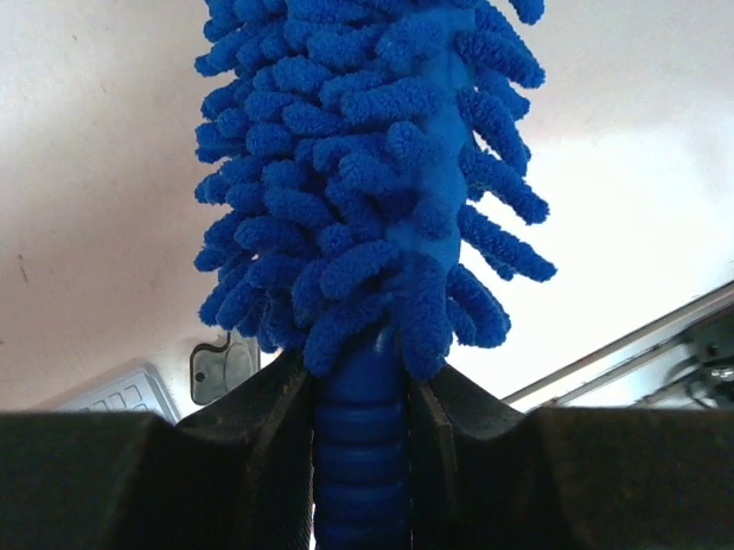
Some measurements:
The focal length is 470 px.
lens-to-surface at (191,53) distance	30.5 centimetres.
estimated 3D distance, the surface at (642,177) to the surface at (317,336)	31.7 centimetres.
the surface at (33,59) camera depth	29.7 centimetres.
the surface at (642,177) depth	33.0 centimetres.
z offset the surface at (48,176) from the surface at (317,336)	19.3 centimetres.
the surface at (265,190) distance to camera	11.4 centimetres.
